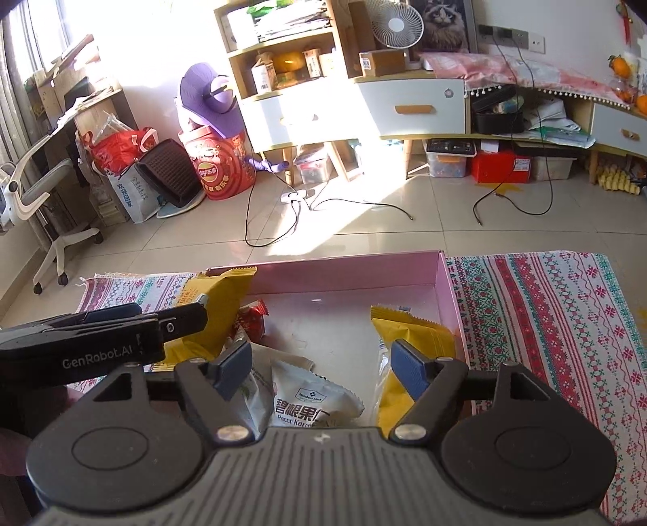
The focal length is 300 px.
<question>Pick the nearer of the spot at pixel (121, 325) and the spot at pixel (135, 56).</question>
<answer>The spot at pixel (121, 325)</answer>
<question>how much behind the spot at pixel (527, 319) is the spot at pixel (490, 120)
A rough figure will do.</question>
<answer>22 inches</answer>
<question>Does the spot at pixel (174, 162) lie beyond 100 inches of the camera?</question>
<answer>No</answer>
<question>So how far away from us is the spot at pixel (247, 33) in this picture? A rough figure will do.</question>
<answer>29 inches</answer>
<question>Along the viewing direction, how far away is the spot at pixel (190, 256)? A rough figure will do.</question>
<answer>41 inches</answer>
